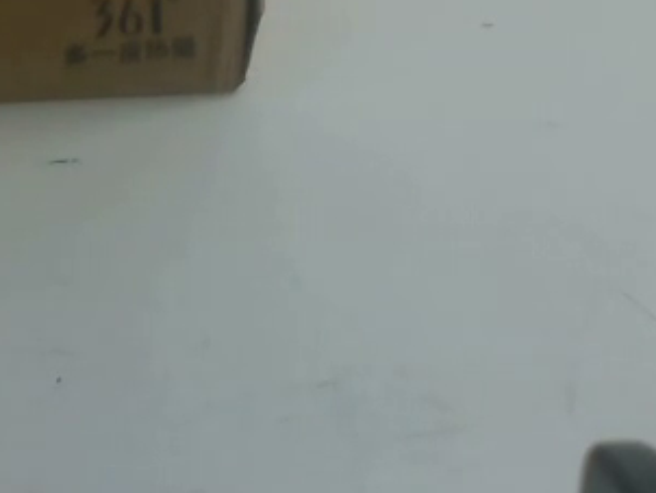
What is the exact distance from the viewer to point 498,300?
32.6cm

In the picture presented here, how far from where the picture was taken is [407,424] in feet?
0.962

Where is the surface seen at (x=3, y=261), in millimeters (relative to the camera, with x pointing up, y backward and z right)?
(-4, -326, -82)

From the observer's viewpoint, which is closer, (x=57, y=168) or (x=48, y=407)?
(x=48, y=407)

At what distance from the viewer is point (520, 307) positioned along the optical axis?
1.068 feet

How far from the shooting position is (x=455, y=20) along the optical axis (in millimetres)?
426

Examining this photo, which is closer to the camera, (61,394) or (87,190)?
(61,394)

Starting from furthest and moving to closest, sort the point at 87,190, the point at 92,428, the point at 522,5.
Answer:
1. the point at 522,5
2. the point at 87,190
3. the point at 92,428

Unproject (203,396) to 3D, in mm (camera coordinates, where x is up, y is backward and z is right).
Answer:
(-34, -295, -28)

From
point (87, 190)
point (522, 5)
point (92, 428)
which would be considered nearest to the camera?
point (92, 428)

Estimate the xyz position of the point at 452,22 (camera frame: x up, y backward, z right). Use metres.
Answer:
(0.071, -0.426, 0.039)

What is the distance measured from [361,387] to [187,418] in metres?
0.041

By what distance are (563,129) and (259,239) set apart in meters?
0.100

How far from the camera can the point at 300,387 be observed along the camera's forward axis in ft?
0.983

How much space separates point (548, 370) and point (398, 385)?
1.38 inches

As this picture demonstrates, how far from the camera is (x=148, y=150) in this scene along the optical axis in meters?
0.365

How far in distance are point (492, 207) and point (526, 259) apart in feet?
0.070

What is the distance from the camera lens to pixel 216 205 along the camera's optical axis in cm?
34.9

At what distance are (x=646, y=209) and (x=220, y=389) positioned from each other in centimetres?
13.0

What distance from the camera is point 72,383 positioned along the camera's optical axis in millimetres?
296

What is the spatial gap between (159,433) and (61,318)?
0.146 ft

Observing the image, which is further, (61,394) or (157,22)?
(157,22)

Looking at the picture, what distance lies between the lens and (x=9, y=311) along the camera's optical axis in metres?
0.312
